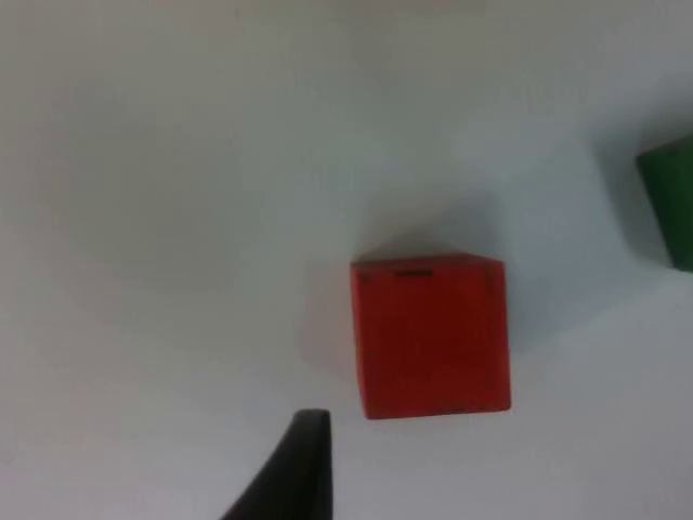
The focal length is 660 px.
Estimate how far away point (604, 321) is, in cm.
26.3
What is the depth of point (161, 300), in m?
0.26
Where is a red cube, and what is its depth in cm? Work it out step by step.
Location: (429, 314)
Endpoints: (356, 341), (507, 330)
Apparent size = sqrt((507 - 356)**2 + (341 - 330)**2) = 151 px
Real size ~ 4.8 cm
Distance = focal length * real size / apparent size = 660 * 4.8 / 151 = 21.0 cm
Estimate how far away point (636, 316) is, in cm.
26.3
